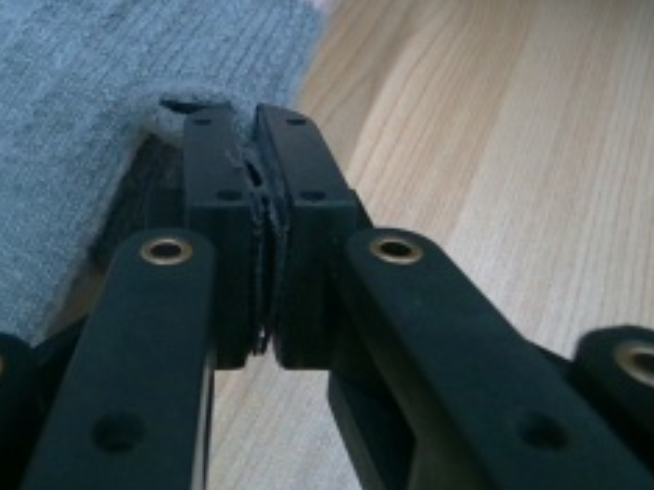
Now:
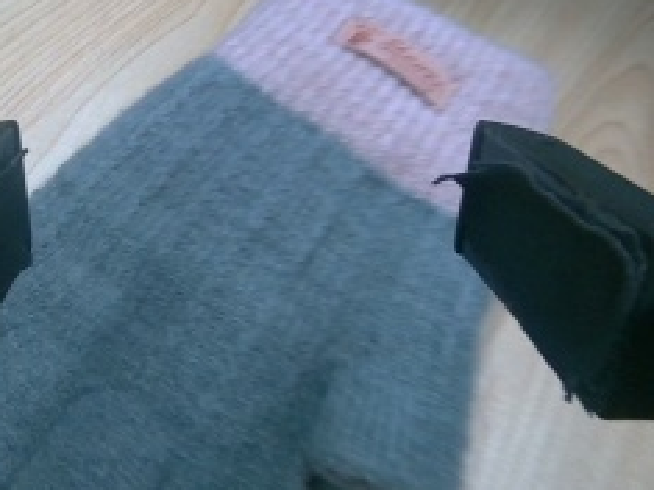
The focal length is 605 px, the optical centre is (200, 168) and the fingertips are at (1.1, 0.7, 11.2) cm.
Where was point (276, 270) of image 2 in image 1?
[81, 24]
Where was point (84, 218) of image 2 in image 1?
out of view
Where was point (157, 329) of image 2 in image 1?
out of view
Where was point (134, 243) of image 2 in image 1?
out of view
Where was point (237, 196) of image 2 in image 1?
out of view
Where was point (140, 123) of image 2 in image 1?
out of view
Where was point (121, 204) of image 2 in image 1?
out of view
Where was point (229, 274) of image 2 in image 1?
[31, 30]
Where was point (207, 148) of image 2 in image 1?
out of view
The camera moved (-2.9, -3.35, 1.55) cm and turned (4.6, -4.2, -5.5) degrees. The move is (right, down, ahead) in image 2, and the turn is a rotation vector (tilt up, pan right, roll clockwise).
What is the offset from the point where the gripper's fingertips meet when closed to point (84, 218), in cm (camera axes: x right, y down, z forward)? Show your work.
Same point in image 1: out of view, so can't triangulate
Depth ≈ 15.0 cm
Right of the camera = (x − centre x) × depth ÷ focal length = (84 − 200) × 15.0 ÷ 605 = -2.9 cm
Down from the camera = (y − centre y) × depth ÷ focal length = (218 − 168) × 15.0 ÷ 605 = 1.2 cm
Offset = (right, down, depth) − fingertips = (-2.9, 1.2, 15.0) − (1.1, 0.7, 11.2) = (-4.0, 0.5, 3.8) cm
Is that point where the fingertips would close? no
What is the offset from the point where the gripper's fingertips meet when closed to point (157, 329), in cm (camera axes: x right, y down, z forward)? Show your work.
Same point in image 1: out of view, so can't triangulate
Depth ≈ 13.4 cm
Right of the camera = (x − centre x) × depth ÷ focal length = (157 − 200) × 13.4 ÷ 605 = -1.0 cm
Down from the camera = (y − centre y) × depth ÷ focal length = (329 − 168) × 13.4 ÷ 605 = 3.6 cm
Offset = (right, down, depth) − fingertips = (-1.0, 3.6, 13.4) − (1.1, 0.7, 11.2) = (-2.1, 2.9, 2.2) cm
Is that point where the fingertips would close? no
